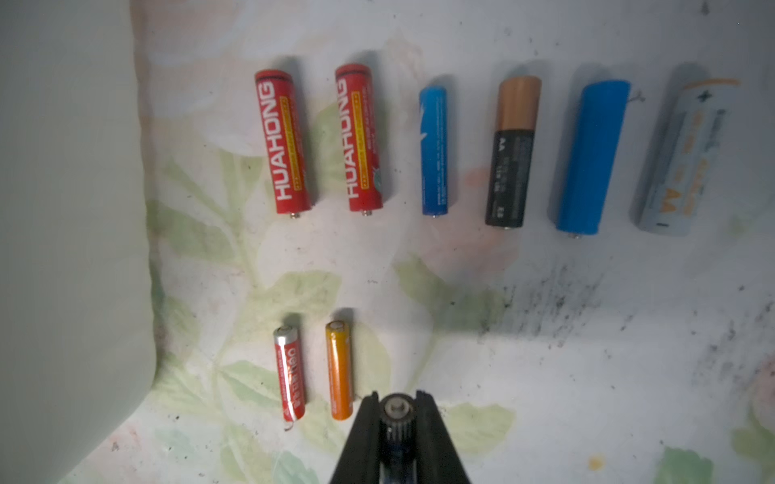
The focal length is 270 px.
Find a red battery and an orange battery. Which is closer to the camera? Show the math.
Red battery: pixel (273, 81), depth ≈ 9.6 cm
Orange battery: pixel (337, 330), depth ≈ 11.8 cm
Comparison: 9.6 < 11.8
Closer: red battery
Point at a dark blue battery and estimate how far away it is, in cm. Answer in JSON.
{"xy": [604, 96], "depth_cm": 9.2}
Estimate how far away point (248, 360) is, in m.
0.134
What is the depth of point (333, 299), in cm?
12.4
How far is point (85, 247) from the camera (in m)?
0.094
